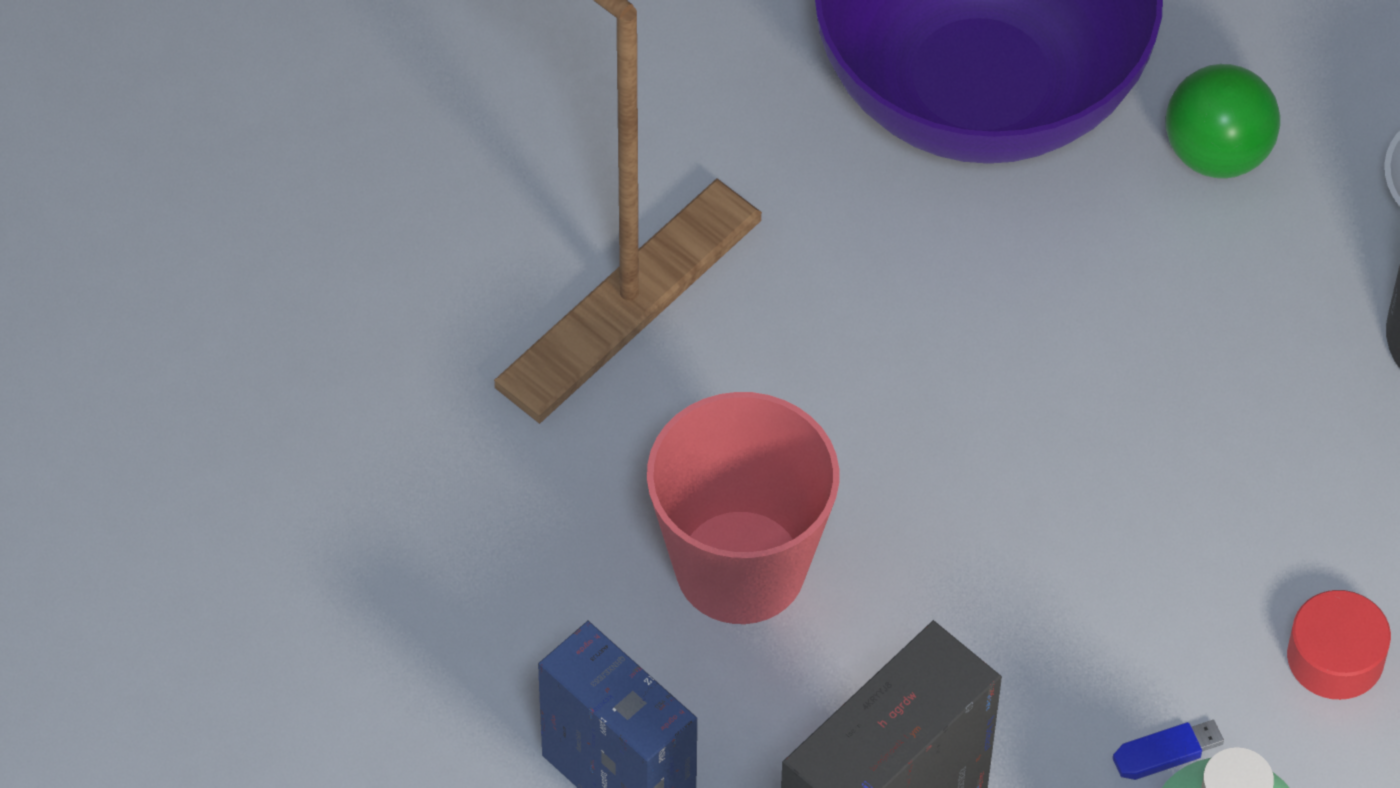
The camera is separated from the ball at (x=1222, y=121) by 2.4 m.
The camera sees the cylinder at (x=1338, y=644) at a depth of 2.3 m.
From where the picture was taken, the cup at (x=742, y=501) is about 2.3 m away.
